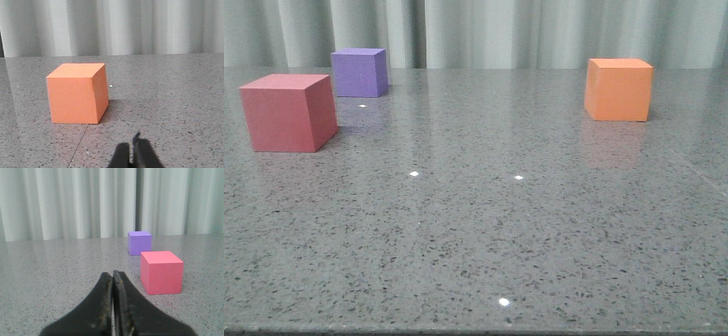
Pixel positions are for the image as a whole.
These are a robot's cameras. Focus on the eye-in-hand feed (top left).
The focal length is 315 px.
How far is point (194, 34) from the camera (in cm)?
69.3
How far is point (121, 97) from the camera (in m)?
0.470
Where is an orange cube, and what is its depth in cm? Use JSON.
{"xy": [77, 92], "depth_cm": 38.3}
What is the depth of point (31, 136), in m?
0.372
